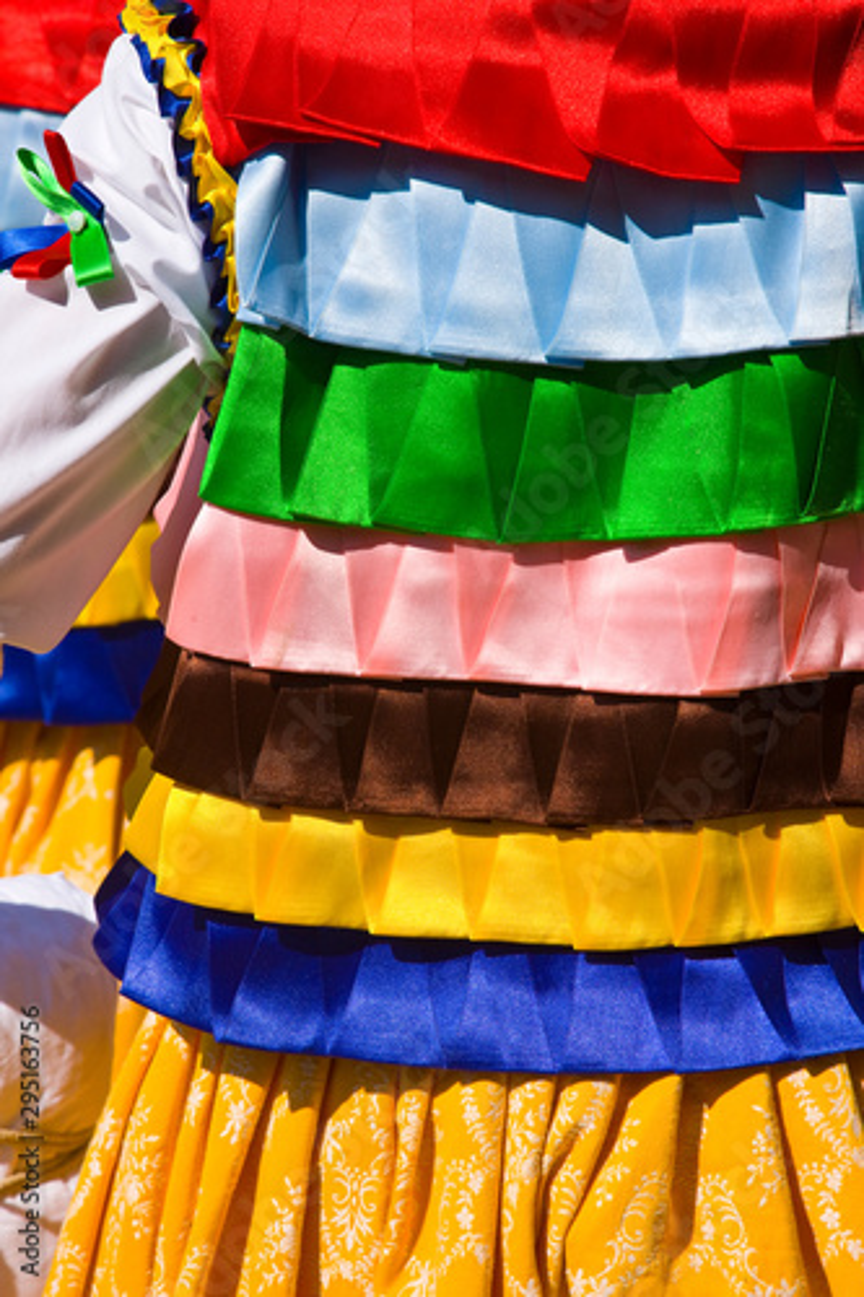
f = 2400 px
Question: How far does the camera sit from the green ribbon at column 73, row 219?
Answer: It's 109.1 cm away.

